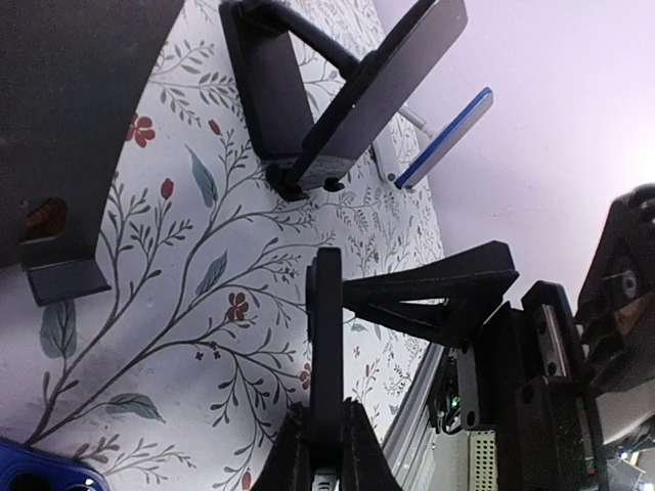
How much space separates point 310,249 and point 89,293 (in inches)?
6.25

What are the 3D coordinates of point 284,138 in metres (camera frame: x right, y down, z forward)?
(-0.026, -0.065, 0.215)

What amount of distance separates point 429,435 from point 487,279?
36.2 centimetres

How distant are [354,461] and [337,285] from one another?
49mm

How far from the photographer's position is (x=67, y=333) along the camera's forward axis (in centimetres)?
9.3

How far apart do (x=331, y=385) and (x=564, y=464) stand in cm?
8.5

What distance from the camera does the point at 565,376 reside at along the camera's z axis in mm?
105

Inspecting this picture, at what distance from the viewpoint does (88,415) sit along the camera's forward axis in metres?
0.09

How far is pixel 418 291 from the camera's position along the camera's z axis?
146mm

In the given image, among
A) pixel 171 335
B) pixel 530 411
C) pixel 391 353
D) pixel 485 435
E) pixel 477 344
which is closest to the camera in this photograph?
pixel 530 411

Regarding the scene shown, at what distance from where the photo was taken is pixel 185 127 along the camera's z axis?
15.5 cm

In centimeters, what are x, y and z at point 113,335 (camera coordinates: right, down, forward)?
(-7.7, 3.5, 10.9)

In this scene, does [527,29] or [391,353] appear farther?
[527,29]

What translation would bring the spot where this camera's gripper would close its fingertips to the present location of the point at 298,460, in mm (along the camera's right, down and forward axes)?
(-6, -4, -29)

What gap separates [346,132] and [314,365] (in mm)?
137

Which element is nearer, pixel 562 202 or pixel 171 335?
pixel 171 335

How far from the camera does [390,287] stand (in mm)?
147

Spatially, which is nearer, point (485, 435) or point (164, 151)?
point (164, 151)

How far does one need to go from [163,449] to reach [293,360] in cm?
9.7

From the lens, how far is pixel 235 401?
0.15 metres

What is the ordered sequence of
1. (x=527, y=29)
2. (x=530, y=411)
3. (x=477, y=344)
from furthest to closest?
(x=527, y=29) → (x=477, y=344) → (x=530, y=411)

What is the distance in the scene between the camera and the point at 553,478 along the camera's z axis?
7.7 cm

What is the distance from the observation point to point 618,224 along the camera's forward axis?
0.218 feet

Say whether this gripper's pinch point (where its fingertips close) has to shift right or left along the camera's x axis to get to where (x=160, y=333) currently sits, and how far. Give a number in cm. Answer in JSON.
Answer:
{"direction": "left", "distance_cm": 6.6}

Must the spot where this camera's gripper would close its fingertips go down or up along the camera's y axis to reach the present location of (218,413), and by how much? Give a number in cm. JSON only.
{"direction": "down", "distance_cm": 2.8}

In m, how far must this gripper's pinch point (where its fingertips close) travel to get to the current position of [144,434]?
0.07

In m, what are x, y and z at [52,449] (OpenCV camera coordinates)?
(-0.090, 0.069, 0.076)
